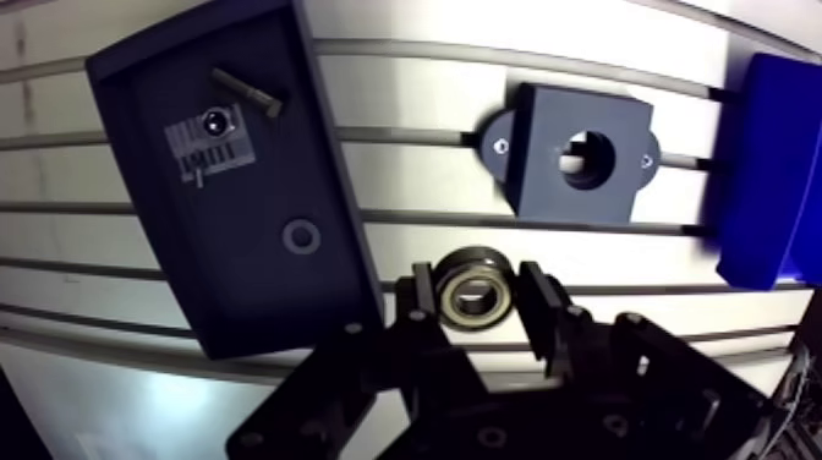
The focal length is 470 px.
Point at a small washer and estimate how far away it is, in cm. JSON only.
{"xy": [301, 236], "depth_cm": 28.2}
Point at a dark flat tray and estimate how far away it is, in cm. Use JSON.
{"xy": [233, 184], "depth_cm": 26.8}
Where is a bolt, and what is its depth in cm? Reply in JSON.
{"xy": [245, 91], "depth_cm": 23.4}
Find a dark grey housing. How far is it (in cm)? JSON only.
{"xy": [577, 159], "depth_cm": 26.7}
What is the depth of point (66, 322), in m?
0.32
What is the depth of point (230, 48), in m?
0.23
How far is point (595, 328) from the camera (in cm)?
12.8
